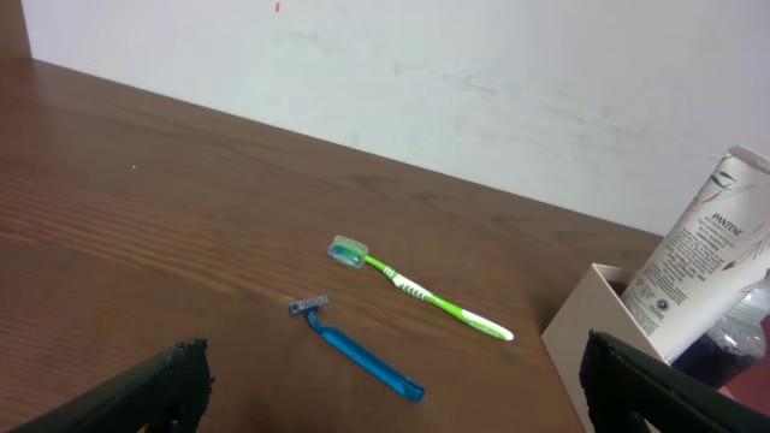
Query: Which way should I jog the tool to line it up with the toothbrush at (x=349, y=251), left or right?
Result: left
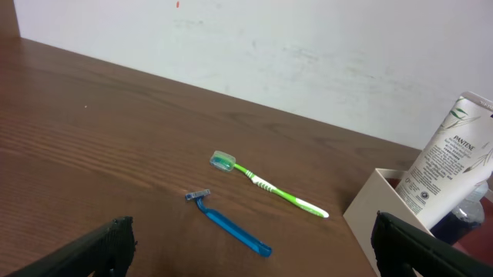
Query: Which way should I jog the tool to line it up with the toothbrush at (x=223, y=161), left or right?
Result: left
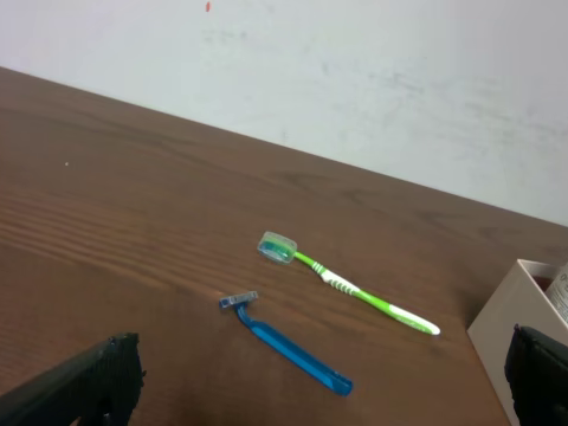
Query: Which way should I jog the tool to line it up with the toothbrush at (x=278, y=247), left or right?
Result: left
